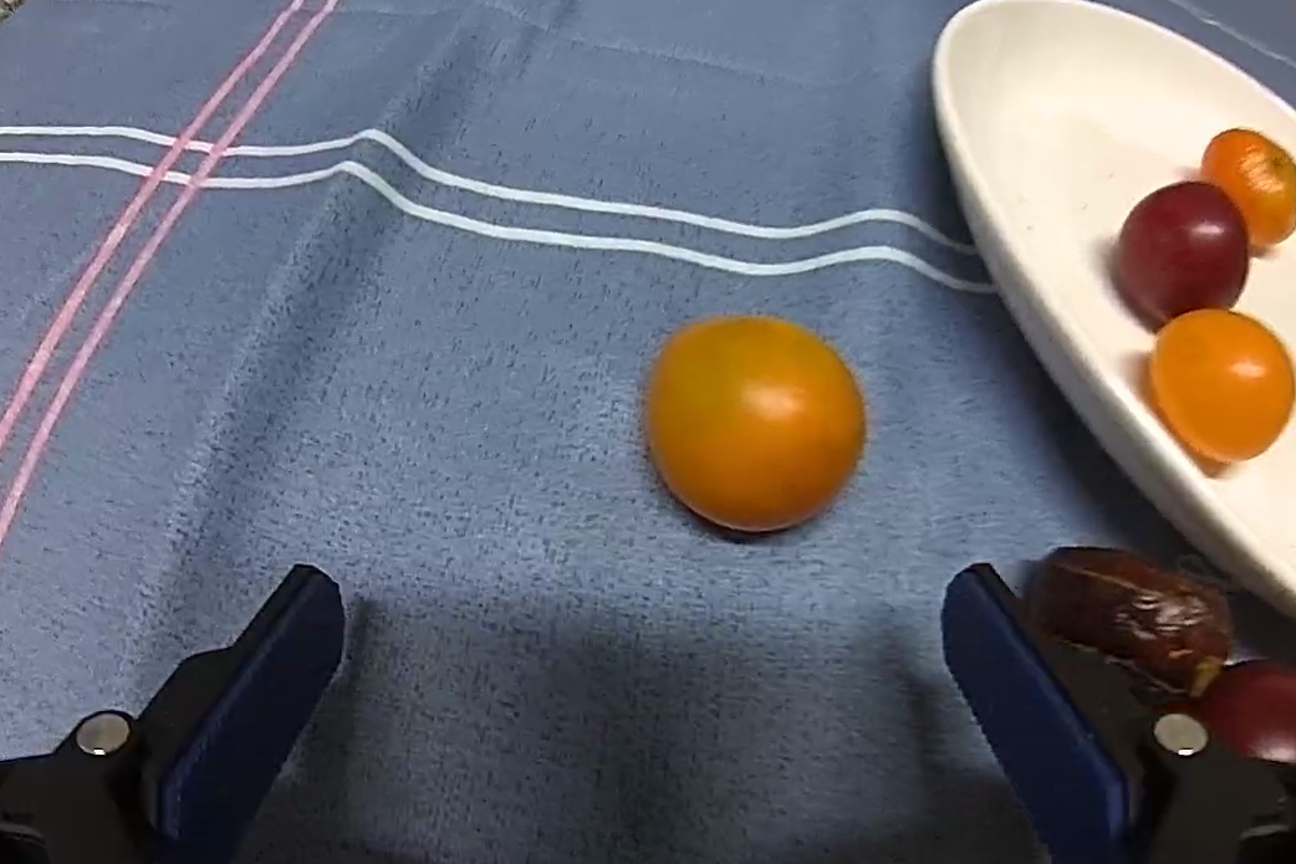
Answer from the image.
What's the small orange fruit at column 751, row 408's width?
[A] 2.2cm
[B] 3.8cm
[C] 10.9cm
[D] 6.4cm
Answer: [B] 3.8cm
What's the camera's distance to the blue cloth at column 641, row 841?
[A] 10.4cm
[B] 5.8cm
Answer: [A] 10.4cm
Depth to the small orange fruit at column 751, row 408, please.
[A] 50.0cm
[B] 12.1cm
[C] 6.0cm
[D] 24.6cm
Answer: [B] 12.1cm
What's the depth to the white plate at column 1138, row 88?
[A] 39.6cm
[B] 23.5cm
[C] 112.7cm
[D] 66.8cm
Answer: [B] 23.5cm
